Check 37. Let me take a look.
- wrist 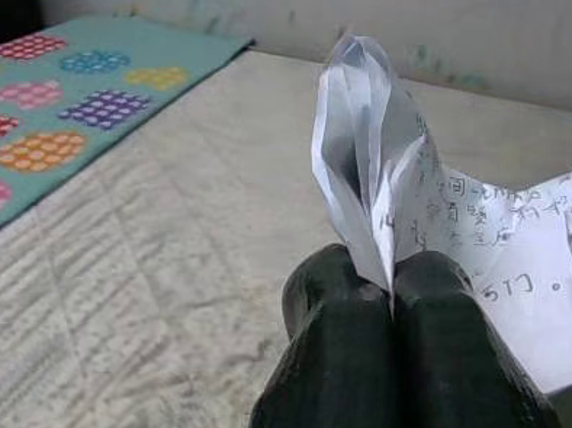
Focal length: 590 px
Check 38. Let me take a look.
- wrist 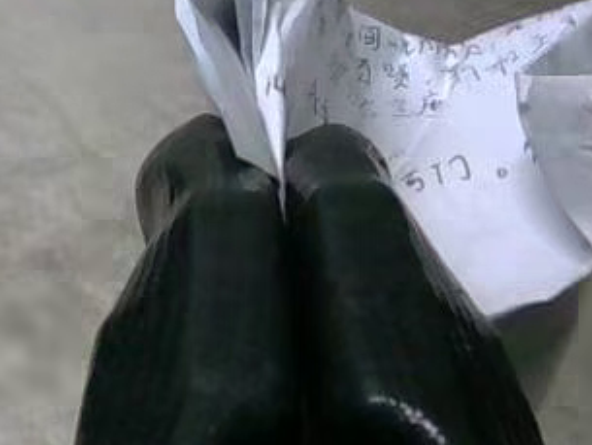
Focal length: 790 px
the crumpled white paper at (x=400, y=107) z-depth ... 135 mm
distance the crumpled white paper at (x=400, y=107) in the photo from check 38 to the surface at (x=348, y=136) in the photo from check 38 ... 44 mm
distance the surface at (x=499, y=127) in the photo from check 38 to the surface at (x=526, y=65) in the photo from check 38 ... 11 mm
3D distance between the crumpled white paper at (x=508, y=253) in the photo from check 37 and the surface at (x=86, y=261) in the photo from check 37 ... 645 mm
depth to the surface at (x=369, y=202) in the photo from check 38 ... 76 mm
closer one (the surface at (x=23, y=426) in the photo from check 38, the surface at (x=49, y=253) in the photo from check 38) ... The surface at (x=23, y=426) in the photo from check 38
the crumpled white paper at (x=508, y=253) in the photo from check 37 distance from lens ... 127 mm
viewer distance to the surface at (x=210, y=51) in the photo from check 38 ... 96 mm
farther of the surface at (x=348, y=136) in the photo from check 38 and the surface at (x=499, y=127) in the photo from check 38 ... The surface at (x=499, y=127) in the photo from check 38
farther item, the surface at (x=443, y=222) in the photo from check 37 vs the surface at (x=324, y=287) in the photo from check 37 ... The surface at (x=443, y=222) in the photo from check 37
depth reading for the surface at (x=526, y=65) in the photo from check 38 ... 130 mm
